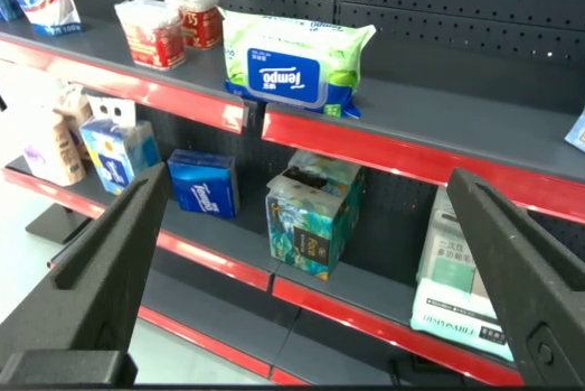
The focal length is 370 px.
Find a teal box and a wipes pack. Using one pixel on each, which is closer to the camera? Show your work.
Teal box: at (121, 145), depth: about 82.4 cm
Wipes pack: at (292, 58), depth: about 43.8 cm
Compare the depths: 43.8 < 82.4
Closer: wipes pack
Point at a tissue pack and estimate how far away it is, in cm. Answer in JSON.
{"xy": [203, 174], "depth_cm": 81.1}
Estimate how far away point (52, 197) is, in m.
1.08
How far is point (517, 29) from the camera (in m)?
0.57
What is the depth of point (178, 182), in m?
0.85
